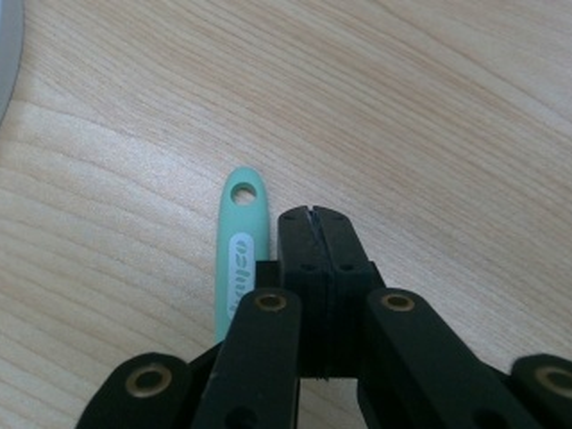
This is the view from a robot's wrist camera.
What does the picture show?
A closed black robotic gripper is over a light wood-grain surface, next to a teal handle with a hole in its end.
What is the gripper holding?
Nothing; its jaws are closed
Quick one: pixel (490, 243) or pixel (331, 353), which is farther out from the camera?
Pixel (490, 243).
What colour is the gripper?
Black
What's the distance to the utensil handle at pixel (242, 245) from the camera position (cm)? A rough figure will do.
Approx. 11 centimetres.
